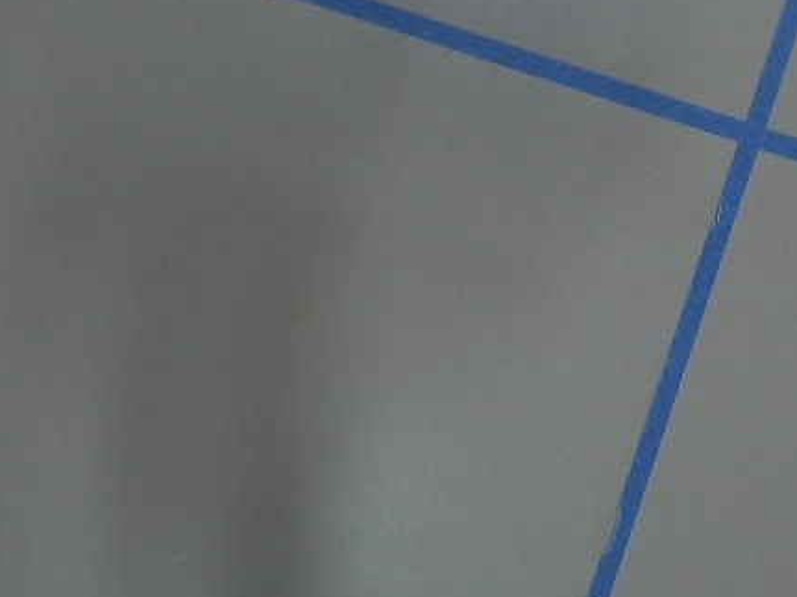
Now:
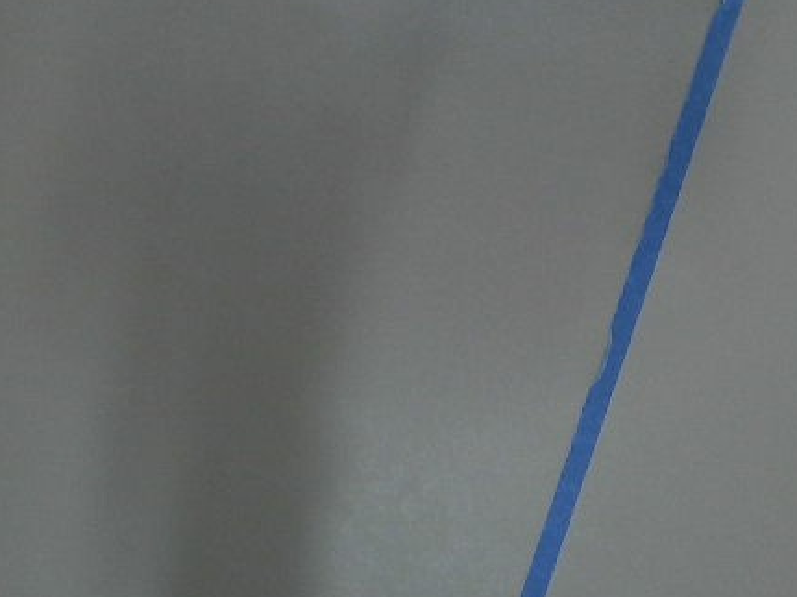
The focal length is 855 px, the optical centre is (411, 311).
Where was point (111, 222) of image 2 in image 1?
[166, 404]
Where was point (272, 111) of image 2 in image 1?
[317, 307]
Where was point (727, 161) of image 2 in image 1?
[721, 358]
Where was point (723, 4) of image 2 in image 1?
[717, 222]
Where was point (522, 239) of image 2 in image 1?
[539, 424]
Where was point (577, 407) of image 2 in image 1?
[587, 575]
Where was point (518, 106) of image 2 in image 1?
[537, 306]
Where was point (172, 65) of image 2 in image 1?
[228, 265]
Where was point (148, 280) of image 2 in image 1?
[199, 457]
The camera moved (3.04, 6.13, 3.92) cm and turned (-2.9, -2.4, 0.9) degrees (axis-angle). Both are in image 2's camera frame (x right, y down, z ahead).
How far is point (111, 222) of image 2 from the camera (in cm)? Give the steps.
Same point in image 1: (166, 404)
Lens distortion: small
With the camera's turn undone = (166, 404) rotated by (2.9, 2.4, -0.9) degrees = (206, 363)
Shift in y = 363 - 222 = 141 px
Pixels from centre = 363 - 311 = 52 px
Depth = (focal length · move down - pixels from centre · move ahead) / shift = (855 · 6.13 - 52 · 3.92) / 141 = (5241.15 - 203.84) / 141 = 5037.31 / 141 = 35.7 cm
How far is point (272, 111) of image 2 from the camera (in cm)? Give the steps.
Same point in image 1: (317, 307)
Lens distortion: small
With the camera's turn undone = (317, 307) rotated by (2.9, 2.4, -0.9) degrees = (353, 265)
Shift in y = 265 - 111 = 154 px
Pixels from centre = 265 - 311 = -46 px
Depth = (focal length · move down - pixels from centre · move ahead) / shift = (855 · 6.13 - (-46) · 3.92) / 154 = (5241.15 - (-180.32)) / 154 = 5421.47 / 154 = 35.2 cm
